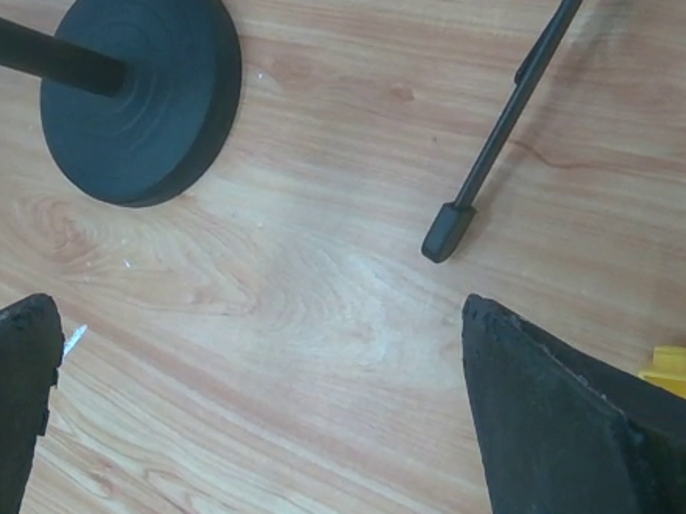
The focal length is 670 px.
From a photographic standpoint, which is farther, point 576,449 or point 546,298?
point 546,298

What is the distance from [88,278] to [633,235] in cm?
23.6

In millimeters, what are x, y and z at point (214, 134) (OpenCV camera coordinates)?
(-55, -52, 276)

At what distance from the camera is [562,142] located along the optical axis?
0.746 feet

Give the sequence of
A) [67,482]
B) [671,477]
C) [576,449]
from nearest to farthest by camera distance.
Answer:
1. [671,477]
2. [576,449]
3. [67,482]

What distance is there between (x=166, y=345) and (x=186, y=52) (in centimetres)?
12.8

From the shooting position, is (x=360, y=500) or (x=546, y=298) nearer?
(x=546, y=298)

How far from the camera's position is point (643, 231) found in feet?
0.71

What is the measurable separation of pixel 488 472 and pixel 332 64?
17.9 cm

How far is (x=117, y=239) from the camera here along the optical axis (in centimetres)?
30.8

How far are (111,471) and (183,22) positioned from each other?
0.677 feet

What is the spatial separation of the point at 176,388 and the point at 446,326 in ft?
0.41

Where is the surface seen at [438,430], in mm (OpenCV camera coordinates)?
(33, 61, 243)

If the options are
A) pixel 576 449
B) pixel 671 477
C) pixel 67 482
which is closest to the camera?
pixel 671 477

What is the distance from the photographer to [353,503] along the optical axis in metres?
0.26

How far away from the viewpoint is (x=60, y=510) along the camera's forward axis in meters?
0.32

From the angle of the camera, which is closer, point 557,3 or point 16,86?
point 557,3

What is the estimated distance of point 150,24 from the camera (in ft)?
0.92

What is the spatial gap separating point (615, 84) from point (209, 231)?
165 mm

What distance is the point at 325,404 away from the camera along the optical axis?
0.859 feet

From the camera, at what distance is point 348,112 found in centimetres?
25.9

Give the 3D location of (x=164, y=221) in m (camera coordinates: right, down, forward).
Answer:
(-0.081, -0.016, 0.296)

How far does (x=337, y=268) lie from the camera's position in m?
0.26
